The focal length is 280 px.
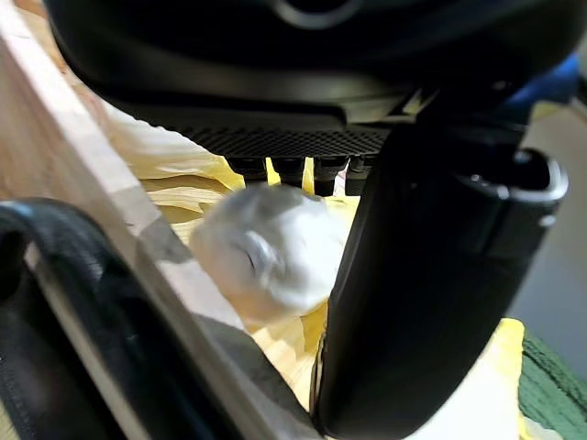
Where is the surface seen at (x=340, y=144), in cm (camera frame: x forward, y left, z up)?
(7.3, -0.8, 2.3)

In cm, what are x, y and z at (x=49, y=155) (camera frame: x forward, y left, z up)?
(11.0, 10.3, 3.1)

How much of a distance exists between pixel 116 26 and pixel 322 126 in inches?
1.51

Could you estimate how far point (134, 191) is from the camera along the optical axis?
10.2cm

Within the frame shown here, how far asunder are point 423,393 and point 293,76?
0.072 m

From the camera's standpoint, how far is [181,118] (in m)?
0.060

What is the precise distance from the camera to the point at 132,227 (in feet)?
0.301

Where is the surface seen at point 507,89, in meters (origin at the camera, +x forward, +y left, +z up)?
(0.046, -0.033, 0.024)

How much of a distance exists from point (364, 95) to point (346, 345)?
0.172 ft

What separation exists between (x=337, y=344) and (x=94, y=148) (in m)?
0.114

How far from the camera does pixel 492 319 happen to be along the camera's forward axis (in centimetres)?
5.5

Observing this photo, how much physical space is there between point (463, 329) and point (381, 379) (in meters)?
0.021

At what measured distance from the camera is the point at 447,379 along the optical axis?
63 millimetres

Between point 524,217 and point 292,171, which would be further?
point 292,171

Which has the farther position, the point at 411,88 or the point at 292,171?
the point at 292,171

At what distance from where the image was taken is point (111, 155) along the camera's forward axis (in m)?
0.108

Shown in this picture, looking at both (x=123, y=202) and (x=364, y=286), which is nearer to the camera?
(x=364, y=286)

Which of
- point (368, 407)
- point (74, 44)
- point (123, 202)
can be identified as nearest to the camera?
point (74, 44)

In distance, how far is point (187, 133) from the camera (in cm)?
6.7

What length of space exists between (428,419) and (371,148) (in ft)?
0.234

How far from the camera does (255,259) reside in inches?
4.34

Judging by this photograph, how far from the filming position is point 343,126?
0.061 m

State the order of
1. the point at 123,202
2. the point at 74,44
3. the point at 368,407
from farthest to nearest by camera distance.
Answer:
the point at 123,202, the point at 368,407, the point at 74,44
